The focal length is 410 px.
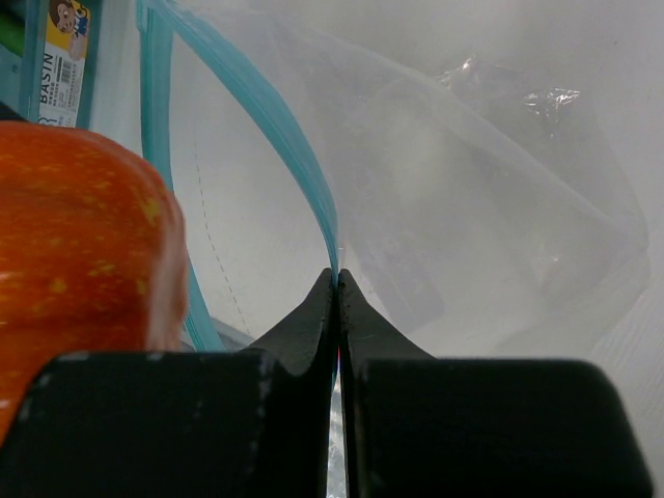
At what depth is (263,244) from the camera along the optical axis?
0.37 m

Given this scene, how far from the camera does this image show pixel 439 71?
31.8 cm

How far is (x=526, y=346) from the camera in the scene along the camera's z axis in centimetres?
32.2

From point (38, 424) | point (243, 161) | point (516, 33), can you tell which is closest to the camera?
point (38, 424)

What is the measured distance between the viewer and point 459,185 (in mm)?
321

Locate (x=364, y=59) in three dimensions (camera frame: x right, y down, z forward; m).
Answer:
(0.029, -0.140, 0.329)

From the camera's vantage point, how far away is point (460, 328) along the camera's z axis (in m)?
0.34

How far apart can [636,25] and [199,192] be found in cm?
37.6

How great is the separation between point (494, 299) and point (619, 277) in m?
0.09

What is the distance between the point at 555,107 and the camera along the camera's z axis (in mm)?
298

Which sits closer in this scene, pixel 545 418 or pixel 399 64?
pixel 545 418

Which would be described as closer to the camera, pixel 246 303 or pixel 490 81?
pixel 490 81

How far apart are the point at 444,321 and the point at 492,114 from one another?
0.17m

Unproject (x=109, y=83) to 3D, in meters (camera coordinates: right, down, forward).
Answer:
(-0.209, -0.140, 0.384)

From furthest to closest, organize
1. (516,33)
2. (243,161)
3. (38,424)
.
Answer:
1. (243,161)
2. (516,33)
3. (38,424)

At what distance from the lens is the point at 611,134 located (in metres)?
0.29

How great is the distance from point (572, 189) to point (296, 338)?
0.29 metres

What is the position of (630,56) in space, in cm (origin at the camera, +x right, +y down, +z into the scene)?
(21.8, -12.4, 28.4)

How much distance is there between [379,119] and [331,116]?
40 mm

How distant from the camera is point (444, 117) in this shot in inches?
12.51

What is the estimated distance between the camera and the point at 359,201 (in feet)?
1.14

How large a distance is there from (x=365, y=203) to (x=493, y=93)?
0.13 m

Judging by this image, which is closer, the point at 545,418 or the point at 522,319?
the point at 545,418
